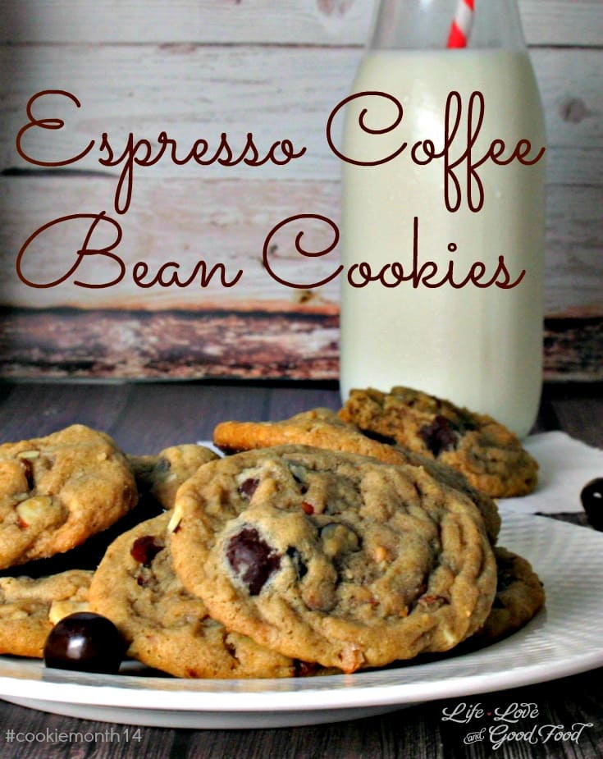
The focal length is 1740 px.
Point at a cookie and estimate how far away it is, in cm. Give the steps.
Pixel: (334, 554)
Opposite edges: (171, 522), (494, 588)
Size in the image = √((494 - 171)² + (588 - 522)²) = 330 px
Actual size ≈ 6.6 cm
Depth = focal length · actual size / size in the image = 1740 · 6.6 / 330 = 34.8 cm
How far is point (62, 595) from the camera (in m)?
0.369
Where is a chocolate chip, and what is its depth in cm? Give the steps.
Pixel: (252, 559)
Opposite edges: (241, 530), (262, 587)
Size in the image = √((262 - 241)² + (587 - 530)²) = 61 px
Actual size ≈ 1.2 cm
Depth = focal length · actual size / size in the image = 1740 · 1.2 / 61 = 34.2 cm
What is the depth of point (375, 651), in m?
0.336
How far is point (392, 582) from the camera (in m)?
0.349
